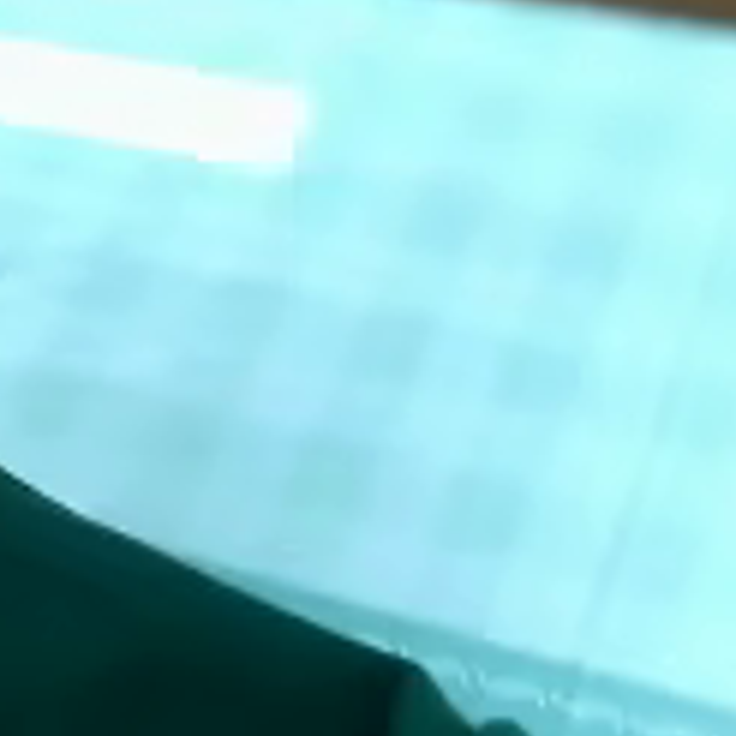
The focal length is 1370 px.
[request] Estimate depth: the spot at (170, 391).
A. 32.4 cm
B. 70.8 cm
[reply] B
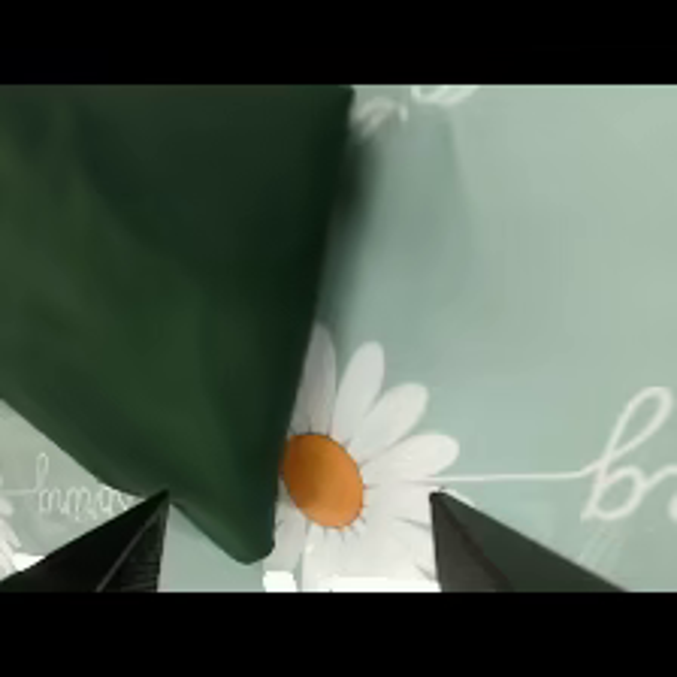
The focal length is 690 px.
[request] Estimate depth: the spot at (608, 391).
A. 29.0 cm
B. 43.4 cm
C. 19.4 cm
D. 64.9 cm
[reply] C
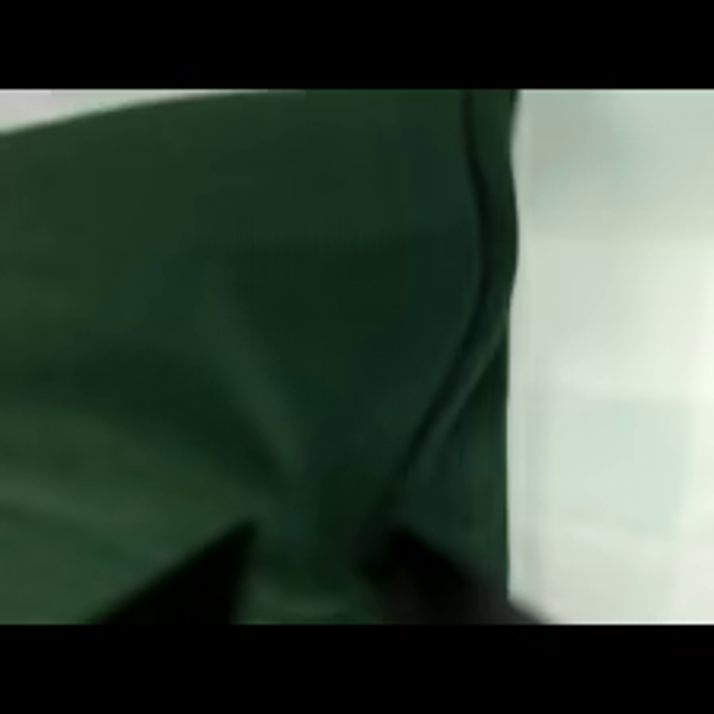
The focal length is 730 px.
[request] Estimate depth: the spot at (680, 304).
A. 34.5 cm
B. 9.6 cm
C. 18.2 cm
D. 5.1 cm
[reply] C
